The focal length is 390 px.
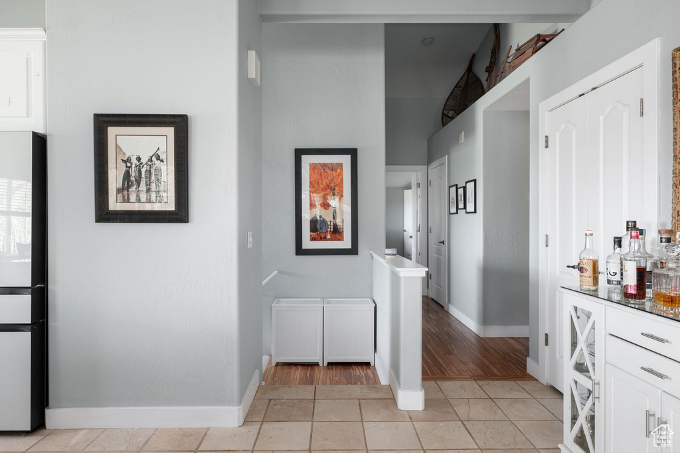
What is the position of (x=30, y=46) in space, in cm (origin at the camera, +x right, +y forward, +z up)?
(-180, 229, 105)

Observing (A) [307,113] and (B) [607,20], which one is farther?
(A) [307,113]

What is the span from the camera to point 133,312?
228 centimetres

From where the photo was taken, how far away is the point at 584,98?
2443 mm

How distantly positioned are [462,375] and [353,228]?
1610 millimetres

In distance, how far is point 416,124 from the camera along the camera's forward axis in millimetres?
6109

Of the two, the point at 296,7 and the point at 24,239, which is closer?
the point at 24,239

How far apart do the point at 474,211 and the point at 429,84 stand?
2.54m

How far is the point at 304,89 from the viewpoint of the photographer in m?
3.85

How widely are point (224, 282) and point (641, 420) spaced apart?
6.65ft

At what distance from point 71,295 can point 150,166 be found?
88 centimetres

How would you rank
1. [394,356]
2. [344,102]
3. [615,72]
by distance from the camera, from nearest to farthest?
1. [615,72]
2. [394,356]
3. [344,102]

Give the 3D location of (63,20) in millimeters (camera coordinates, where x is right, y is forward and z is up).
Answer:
(-1582, 2246, 1178)

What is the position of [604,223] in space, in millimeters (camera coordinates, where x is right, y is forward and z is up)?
(1538, 2281, 19)

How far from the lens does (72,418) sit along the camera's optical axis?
226 cm

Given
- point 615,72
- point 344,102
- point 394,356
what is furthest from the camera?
point 344,102

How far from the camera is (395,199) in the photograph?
955 cm

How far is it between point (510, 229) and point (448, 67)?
2.81 metres

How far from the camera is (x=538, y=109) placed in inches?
118

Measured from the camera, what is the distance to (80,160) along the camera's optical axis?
2.25 metres

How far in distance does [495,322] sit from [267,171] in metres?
2.89

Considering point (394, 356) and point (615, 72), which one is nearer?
point (615, 72)

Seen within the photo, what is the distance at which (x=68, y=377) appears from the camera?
7.45 feet
